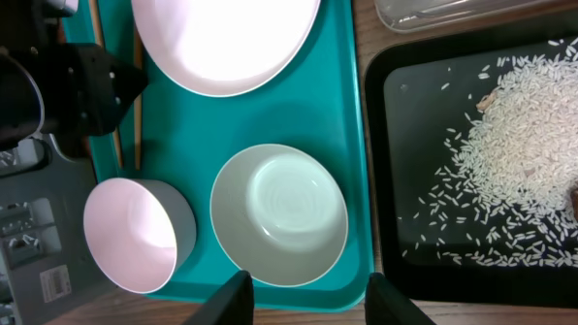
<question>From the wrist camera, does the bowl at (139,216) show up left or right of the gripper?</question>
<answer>left</answer>
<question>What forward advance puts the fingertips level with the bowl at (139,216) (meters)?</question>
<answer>0.225 m</answer>
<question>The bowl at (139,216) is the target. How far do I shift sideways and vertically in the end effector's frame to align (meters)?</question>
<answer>left: 0.189 m, then down: 0.118 m</answer>
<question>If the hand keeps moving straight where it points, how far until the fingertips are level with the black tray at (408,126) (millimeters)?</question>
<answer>176 mm</answer>
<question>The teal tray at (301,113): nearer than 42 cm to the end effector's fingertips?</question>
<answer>yes</answer>
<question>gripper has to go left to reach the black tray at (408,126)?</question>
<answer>no</answer>
